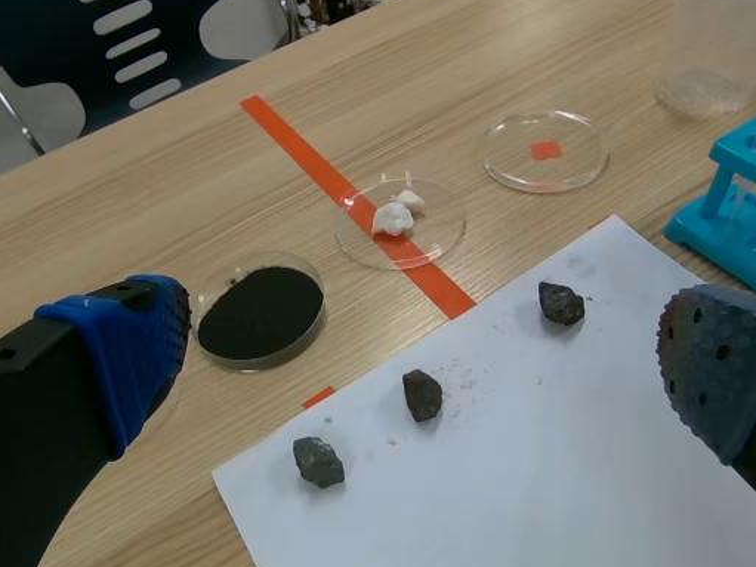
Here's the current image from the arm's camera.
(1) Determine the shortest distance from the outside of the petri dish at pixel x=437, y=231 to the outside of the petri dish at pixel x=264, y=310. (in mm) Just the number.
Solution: 26
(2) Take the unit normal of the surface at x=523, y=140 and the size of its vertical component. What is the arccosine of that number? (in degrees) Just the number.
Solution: 1
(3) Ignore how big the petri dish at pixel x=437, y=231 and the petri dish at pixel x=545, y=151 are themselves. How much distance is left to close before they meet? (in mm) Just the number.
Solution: 34
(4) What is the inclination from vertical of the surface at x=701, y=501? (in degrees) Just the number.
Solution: 90
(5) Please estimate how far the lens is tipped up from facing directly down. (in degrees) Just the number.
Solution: 41
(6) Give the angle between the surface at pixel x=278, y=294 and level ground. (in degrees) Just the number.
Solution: 2
